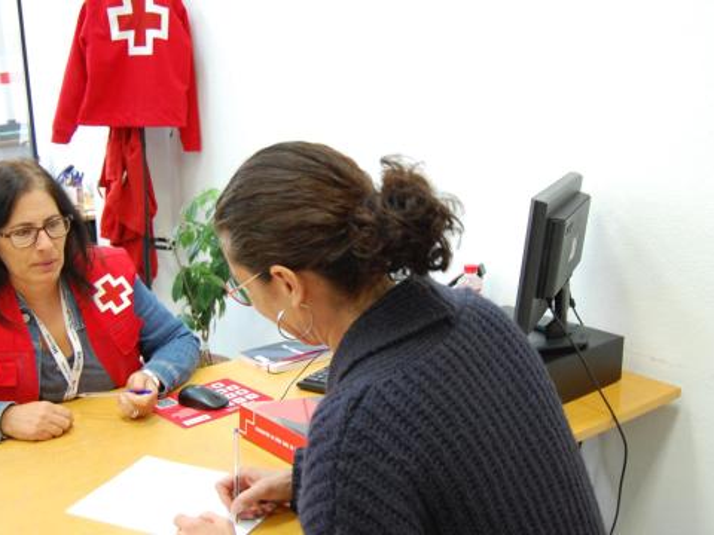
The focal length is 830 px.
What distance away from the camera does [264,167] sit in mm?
1084

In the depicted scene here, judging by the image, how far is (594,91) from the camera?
2.05 m

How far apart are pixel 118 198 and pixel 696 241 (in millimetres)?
2408

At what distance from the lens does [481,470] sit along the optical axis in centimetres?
96

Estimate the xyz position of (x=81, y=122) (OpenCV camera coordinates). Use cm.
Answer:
(-111, -58, 335)

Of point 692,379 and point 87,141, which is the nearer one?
point 692,379

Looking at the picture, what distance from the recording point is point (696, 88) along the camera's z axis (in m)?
1.85

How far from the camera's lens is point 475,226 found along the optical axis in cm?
241

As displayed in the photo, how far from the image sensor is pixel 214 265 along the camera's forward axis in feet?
10.3

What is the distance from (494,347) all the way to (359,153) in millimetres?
1776

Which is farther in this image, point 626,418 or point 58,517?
point 626,418

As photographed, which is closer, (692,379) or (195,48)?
(692,379)

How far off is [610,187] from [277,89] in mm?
1442

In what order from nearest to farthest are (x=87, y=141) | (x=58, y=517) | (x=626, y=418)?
(x=58, y=517) → (x=626, y=418) → (x=87, y=141)

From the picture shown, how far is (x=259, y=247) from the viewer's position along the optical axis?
1.09m

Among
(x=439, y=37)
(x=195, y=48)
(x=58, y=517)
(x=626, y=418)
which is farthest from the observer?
(x=195, y=48)

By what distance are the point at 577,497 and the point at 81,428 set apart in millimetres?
1127

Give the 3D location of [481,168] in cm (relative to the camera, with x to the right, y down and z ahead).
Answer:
(35, -28, 236)

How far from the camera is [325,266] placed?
106 centimetres

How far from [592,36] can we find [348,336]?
1318 mm

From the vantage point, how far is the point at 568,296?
77.3 inches

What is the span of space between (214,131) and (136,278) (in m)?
1.41

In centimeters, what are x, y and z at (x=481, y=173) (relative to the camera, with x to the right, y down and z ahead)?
(36, -27, 236)
